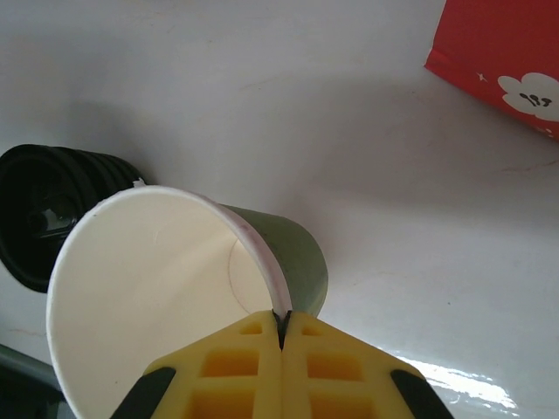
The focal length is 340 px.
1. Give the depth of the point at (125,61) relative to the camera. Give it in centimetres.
26.8 cm
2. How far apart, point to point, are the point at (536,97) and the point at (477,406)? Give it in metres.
0.168 m
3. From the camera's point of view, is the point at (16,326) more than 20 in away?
Nope
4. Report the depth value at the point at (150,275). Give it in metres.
0.150 m
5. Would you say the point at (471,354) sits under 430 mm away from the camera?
Yep
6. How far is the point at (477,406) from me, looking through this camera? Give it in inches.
7.7 in
